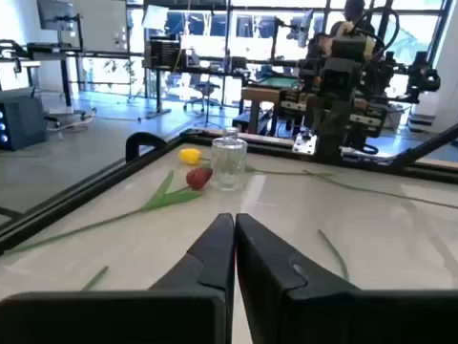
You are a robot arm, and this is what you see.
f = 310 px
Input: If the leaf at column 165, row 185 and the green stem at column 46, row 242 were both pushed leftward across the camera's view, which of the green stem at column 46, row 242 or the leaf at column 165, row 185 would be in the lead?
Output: the green stem
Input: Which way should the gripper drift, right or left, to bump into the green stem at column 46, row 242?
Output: left
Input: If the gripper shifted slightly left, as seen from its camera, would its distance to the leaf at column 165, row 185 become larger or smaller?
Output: smaller
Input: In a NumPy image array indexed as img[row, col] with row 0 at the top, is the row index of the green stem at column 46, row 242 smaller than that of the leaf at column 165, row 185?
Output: no
